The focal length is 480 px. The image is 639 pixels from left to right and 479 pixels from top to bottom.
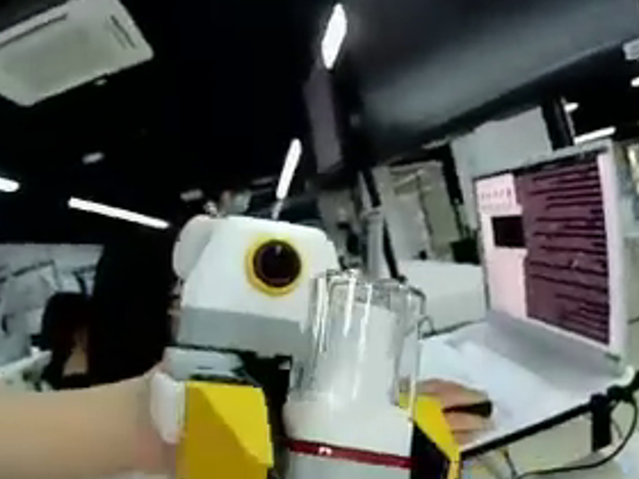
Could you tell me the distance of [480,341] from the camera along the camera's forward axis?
671 mm

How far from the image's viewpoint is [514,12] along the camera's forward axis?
1.400 feet

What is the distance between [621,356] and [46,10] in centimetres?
267.6

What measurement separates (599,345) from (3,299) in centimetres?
604.5

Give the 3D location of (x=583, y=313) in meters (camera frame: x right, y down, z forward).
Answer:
(0.303, 0.071, 0.494)

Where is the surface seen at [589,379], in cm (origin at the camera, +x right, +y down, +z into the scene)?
(29.0, 13.5, 44.1)

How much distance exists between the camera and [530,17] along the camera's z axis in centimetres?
40.5

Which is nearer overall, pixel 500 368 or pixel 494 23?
pixel 494 23

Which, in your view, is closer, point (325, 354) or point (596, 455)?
point (325, 354)

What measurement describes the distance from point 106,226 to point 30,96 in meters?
2.947

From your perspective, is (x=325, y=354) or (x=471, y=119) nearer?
(x=325, y=354)

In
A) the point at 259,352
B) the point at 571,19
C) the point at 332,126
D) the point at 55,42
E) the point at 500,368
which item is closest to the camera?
the point at 259,352

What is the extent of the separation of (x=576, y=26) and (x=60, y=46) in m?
2.739

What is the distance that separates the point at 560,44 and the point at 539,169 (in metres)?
0.214

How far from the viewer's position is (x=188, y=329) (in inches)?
8.11

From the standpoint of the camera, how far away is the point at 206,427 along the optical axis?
106 mm

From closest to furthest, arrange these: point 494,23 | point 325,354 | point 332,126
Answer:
point 325,354
point 494,23
point 332,126

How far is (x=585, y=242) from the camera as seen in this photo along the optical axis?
18.93 inches

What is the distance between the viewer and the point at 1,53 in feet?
7.015

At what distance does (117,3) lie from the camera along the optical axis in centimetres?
212.0

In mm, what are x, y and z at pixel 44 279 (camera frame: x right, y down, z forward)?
(-3376, 331, 5283)

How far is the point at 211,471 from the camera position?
99mm

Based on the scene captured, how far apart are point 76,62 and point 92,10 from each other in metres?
0.553
